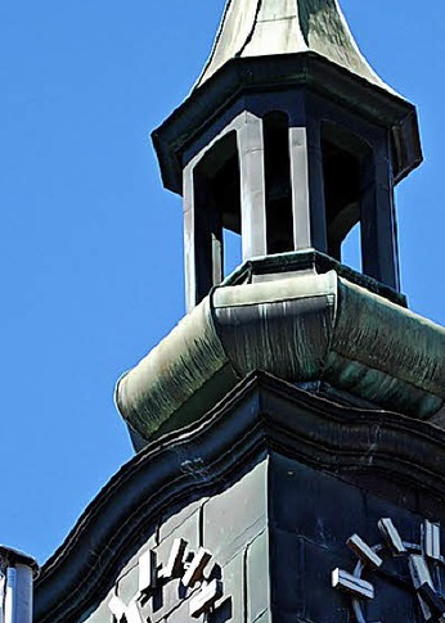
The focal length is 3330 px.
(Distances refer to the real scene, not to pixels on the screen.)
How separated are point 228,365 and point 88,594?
8.80ft

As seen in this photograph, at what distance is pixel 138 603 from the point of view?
32525 mm

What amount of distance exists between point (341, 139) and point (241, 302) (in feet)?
12.8

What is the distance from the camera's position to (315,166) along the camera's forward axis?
35.6 meters

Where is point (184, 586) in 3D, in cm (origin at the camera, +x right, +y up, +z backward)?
(-36, -263, -3198)

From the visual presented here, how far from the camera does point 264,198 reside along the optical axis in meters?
35.3

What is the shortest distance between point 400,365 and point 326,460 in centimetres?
202

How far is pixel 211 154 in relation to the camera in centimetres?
3654

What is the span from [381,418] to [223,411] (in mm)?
1554

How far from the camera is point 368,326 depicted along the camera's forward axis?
110 ft

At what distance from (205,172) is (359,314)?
3.90m

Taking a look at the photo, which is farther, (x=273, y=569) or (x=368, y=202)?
(x=368, y=202)

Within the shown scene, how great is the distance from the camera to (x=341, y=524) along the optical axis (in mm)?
31805

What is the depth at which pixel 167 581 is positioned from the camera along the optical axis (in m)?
32.3

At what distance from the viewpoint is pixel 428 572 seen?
32.1m

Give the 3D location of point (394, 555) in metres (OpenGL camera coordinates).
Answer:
(1.64, -2.34, -31.98)

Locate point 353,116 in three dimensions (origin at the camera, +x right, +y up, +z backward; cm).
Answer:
(144, 215, -3669)

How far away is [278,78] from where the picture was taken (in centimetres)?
3635

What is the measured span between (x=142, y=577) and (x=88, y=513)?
1098mm
